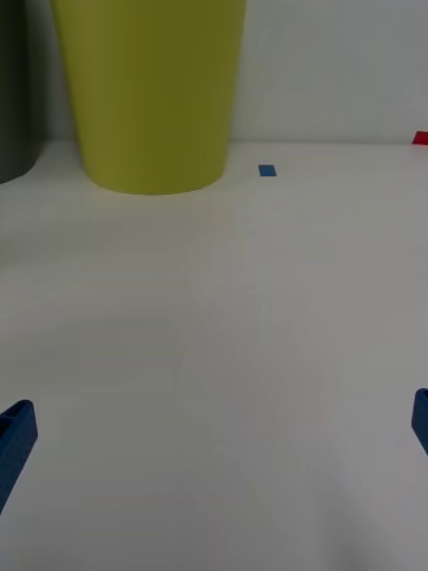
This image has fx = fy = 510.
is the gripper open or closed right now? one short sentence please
it's open, with its two fingers far apart.
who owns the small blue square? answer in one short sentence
i can't tell who owns it from a photo.
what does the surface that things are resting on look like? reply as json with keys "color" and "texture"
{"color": "white", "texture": "smooth"}
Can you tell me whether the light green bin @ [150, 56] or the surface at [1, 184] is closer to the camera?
light green bin @ [150, 56]
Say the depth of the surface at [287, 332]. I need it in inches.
13.5
